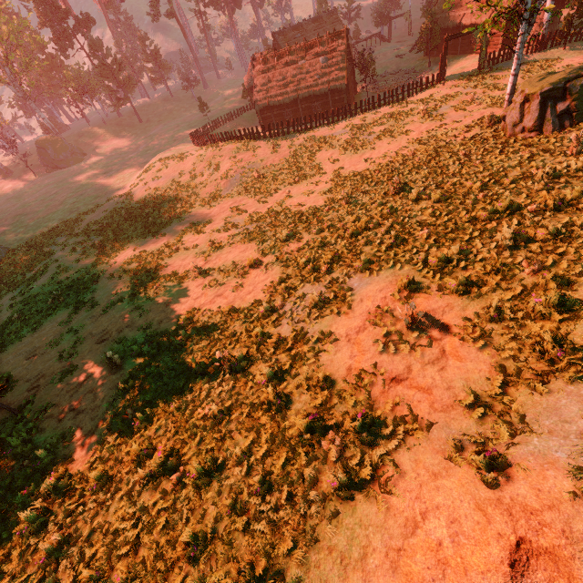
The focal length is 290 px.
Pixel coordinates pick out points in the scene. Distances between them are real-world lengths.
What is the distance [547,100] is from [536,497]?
17134 millimetres

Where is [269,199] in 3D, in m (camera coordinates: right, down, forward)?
(-1.70, -7.03, 22.17)

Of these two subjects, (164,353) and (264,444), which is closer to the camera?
(264,444)

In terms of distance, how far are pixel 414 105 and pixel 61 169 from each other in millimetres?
58424

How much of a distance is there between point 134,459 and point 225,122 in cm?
4934

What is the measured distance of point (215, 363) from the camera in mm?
8461

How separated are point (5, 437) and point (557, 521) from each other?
47.9ft

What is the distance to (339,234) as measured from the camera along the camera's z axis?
1290 centimetres

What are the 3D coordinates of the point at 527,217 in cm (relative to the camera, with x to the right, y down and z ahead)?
(718, -226, 886)

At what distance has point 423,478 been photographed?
4.64 metres

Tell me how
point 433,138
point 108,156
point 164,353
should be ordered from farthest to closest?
point 108,156 > point 433,138 > point 164,353

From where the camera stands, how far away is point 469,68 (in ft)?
102

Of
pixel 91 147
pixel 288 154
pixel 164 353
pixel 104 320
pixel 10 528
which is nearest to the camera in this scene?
pixel 10 528

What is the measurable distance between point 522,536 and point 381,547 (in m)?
1.81

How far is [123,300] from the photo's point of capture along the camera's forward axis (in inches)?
631

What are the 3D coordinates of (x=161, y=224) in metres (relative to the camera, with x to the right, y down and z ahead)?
(-10.36, -5.34, 23.27)

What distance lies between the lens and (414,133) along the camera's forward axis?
2184cm

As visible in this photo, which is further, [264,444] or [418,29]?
[418,29]

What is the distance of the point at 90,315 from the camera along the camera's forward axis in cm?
1573

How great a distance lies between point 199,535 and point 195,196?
82.5 feet

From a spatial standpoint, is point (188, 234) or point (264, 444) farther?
point (188, 234)

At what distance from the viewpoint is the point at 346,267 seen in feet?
35.6
